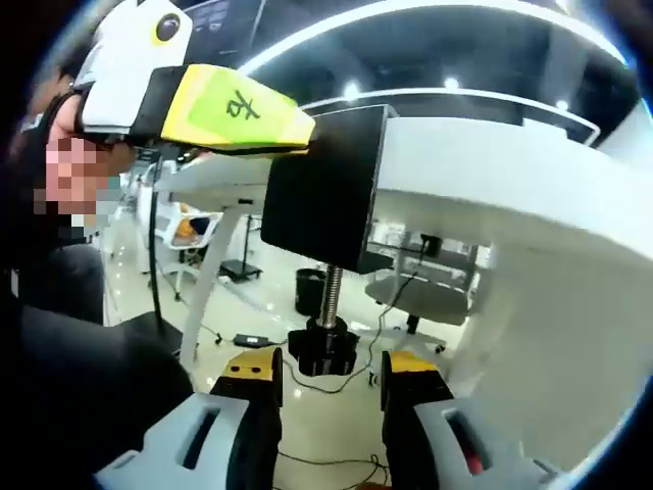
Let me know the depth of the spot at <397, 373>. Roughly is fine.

It's about 8 centimeters away.

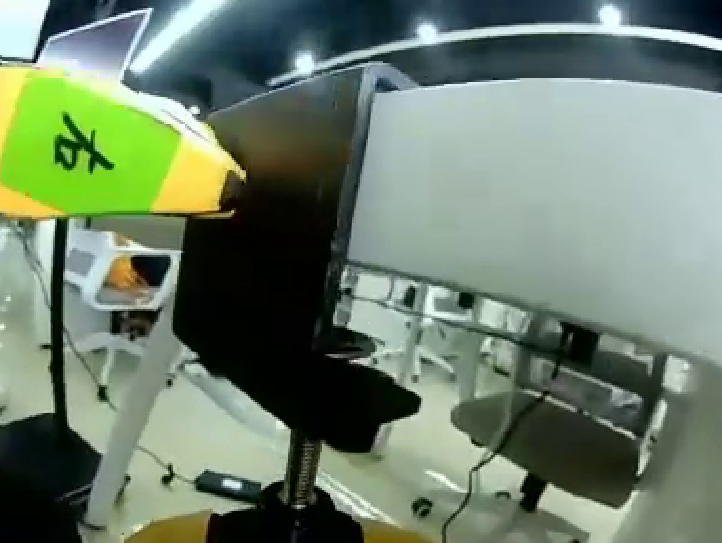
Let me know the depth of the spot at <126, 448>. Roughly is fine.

It's about 65 centimeters away.

